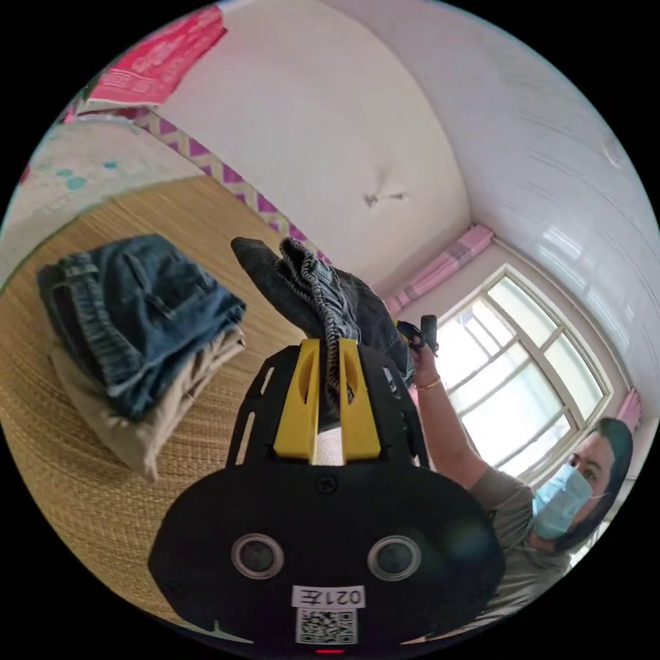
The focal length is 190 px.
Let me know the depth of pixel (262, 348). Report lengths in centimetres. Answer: About 57.7 cm.
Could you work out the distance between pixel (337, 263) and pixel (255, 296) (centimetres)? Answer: The distance is about 217.4 cm.
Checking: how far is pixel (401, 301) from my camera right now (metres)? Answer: Maybe 3.234 m.
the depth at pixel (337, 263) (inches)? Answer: I'd estimate 105.5 in.
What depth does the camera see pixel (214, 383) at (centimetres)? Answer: 35.4 cm, roughly.
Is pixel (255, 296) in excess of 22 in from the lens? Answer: yes
